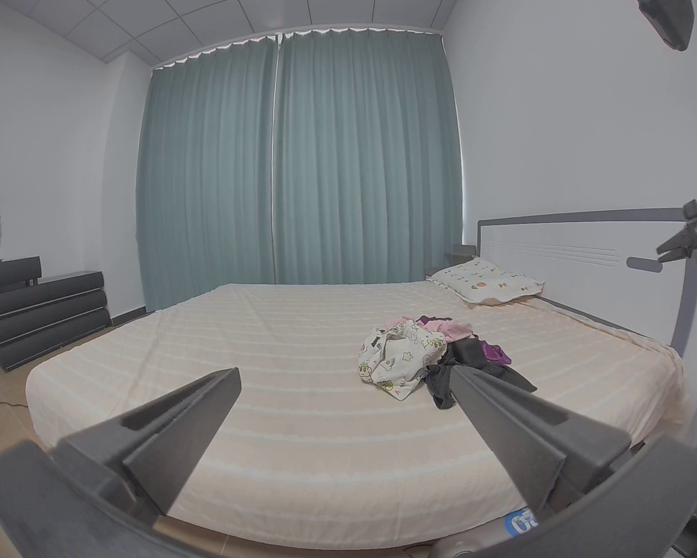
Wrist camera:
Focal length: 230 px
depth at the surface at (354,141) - 5.9 ft.
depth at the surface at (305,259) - 6.5 ft.
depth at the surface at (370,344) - 2.1 ft.
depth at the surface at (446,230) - 6.5 ft.
